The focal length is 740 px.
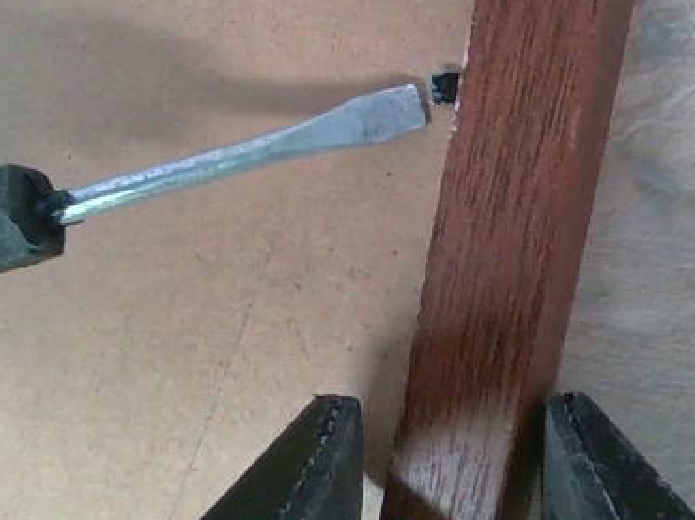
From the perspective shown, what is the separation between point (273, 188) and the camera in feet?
0.36

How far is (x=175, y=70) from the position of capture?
0.12 metres

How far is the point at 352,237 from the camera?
10.3cm

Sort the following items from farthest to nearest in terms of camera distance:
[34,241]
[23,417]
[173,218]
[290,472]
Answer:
[23,417], [173,218], [34,241], [290,472]

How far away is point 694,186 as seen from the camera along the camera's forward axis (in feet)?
0.28

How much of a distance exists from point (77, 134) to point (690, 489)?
0.353 feet

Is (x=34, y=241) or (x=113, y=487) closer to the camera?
(x=34, y=241)

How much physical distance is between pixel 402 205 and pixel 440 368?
2.2 cm

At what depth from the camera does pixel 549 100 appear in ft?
0.27

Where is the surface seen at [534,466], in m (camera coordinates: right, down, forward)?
(0.024, 0.026, 0.093)

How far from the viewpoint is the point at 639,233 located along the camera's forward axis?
0.09 meters

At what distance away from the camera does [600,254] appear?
0.09m

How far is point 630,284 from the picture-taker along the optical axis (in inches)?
3.54

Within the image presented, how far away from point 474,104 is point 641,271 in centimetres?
3.0

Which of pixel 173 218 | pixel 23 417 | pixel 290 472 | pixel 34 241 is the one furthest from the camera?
pixel 23 417

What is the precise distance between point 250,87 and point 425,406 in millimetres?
52

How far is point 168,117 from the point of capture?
0.385ft

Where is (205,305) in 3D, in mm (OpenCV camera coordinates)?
(-21, 7, 117)

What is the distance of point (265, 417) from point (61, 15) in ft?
0.25

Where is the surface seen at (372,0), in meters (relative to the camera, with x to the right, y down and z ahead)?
(0.003, -0.035, 0.098)

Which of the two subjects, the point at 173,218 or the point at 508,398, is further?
the point at 173,218

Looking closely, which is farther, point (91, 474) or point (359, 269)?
point (91, 474)
